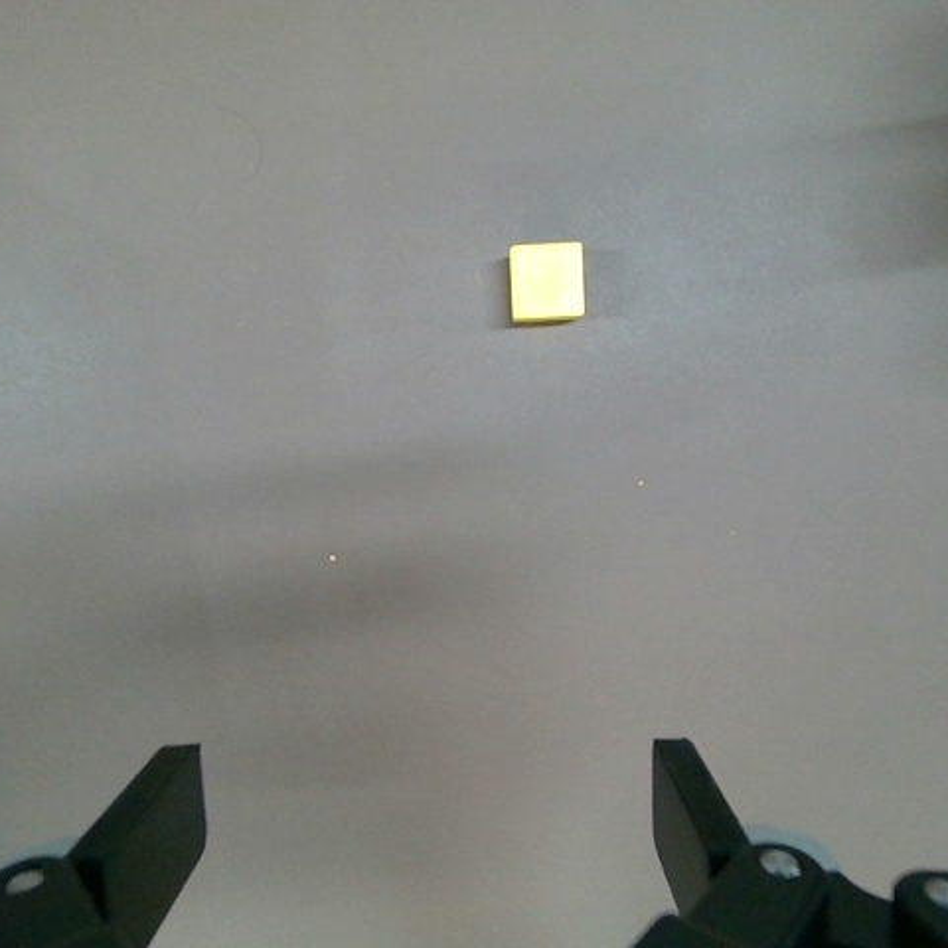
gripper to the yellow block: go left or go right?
right
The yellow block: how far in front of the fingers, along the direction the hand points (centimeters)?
36.7
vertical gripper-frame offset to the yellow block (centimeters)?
up by 15.6
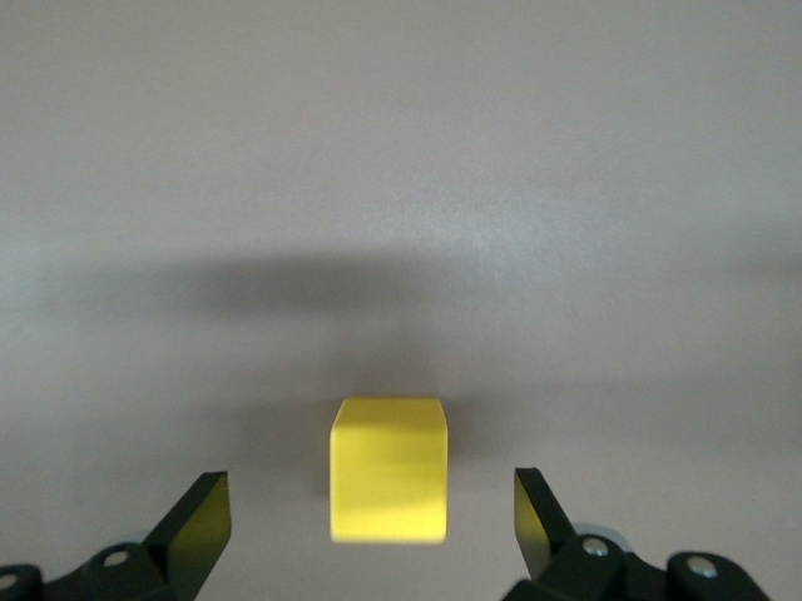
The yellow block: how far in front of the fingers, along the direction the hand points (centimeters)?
2.4
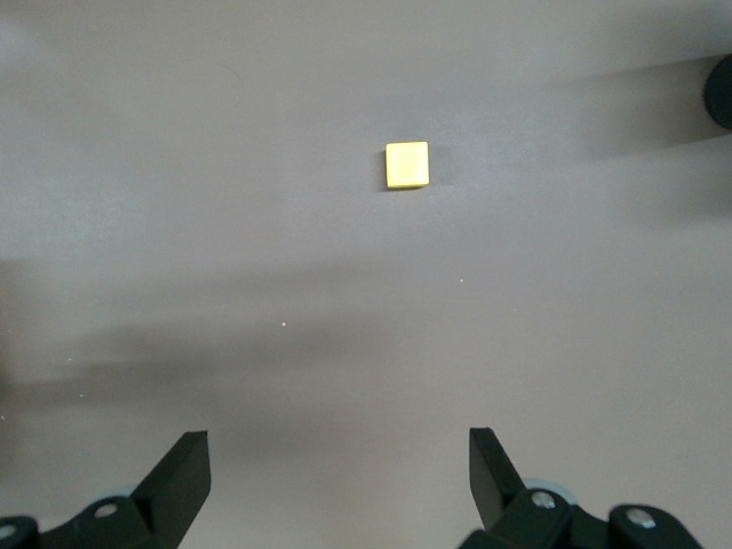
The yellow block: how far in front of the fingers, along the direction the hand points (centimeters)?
36.9
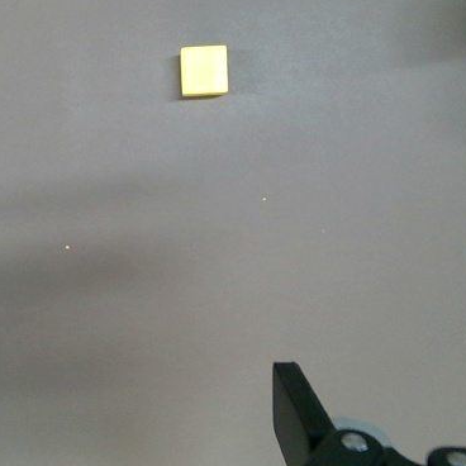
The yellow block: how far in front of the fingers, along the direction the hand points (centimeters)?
36.9
